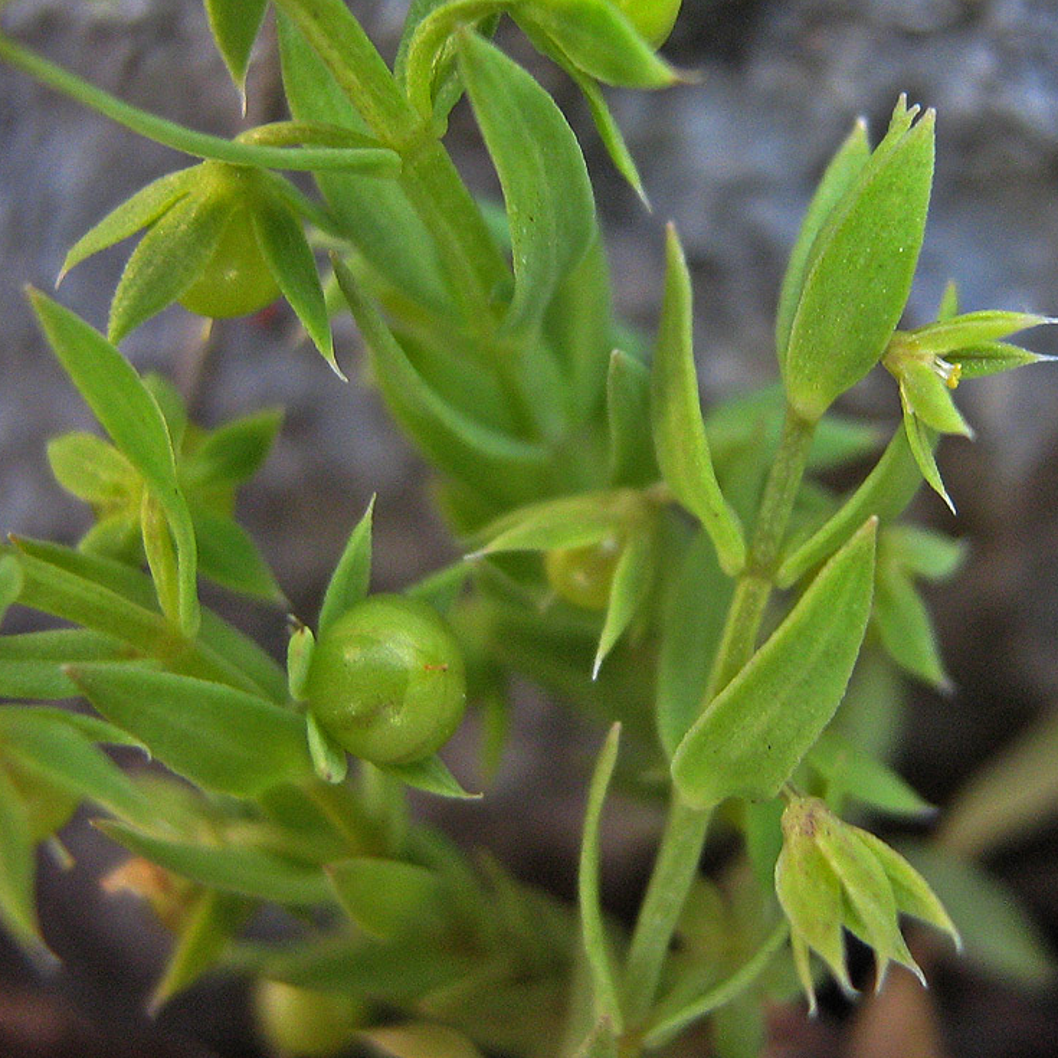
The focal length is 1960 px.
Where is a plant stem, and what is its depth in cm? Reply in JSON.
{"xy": [724, 668], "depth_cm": 4.7}
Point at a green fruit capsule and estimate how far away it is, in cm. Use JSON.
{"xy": [387, 681], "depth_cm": 4.4}
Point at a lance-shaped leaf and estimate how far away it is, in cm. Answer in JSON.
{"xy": [189, 136], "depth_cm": 4.0}
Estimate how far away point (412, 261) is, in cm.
5.1
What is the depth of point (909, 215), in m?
0.044
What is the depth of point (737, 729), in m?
0.045
